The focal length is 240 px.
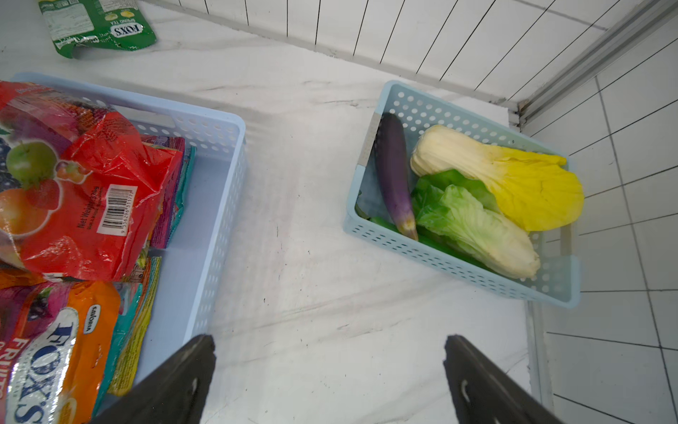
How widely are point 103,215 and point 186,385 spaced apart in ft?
0.756

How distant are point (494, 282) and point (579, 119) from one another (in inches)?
13.64

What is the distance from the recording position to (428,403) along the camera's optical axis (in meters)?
0.305

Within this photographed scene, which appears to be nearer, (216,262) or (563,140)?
(216,262)

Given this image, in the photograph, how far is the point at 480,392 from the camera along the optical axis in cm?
7.8

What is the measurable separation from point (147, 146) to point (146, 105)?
0.069 meters

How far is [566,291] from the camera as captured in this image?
0.300m

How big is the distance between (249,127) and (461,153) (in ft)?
1.033

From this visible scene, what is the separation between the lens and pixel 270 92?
396 millimetres

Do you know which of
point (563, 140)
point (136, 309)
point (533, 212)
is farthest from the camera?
point (563, 140)

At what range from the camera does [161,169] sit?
23.5 centimetres

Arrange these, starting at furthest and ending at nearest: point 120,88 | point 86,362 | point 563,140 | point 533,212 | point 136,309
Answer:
point 563,140 > point 120,88 > point 533,212 > point 136,309 > point 86,362

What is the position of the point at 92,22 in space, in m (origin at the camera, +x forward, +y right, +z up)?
(0.352, -0.383, 0.275)

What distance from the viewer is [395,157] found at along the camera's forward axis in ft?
1.121

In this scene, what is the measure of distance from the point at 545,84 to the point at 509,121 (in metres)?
0.078

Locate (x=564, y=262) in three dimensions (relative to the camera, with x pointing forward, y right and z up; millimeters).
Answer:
(315, 285, -60)

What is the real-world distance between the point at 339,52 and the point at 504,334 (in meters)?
0.533

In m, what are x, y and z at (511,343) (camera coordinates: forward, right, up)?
(0.350, 0.244, -0.174)

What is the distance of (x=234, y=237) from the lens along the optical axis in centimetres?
31.6

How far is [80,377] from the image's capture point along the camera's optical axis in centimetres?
20.4

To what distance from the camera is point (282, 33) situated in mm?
465

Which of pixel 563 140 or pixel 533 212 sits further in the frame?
pixel 563 140

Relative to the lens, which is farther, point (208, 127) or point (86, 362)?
point (208, 127)
